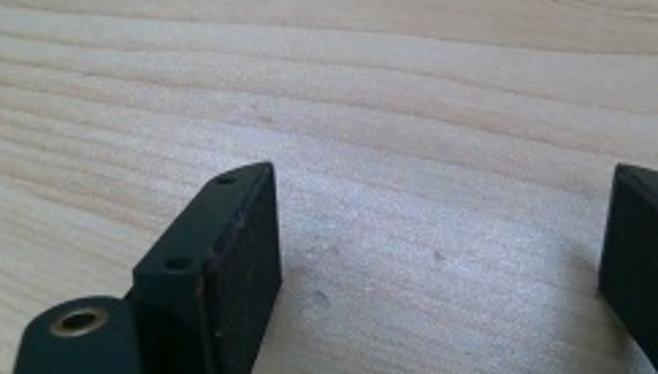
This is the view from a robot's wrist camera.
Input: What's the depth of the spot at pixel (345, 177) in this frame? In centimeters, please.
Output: Approximately 11.5 centimeters.
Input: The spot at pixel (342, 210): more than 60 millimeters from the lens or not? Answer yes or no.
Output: Yes.
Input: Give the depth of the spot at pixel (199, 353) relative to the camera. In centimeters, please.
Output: Approximately 6.7 centimeters.
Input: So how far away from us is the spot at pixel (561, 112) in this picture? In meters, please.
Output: Approximately 0.117 meters.
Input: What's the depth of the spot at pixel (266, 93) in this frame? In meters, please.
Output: Approximately 0.127 meters.
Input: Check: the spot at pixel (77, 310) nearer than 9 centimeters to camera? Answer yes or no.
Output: Yes.
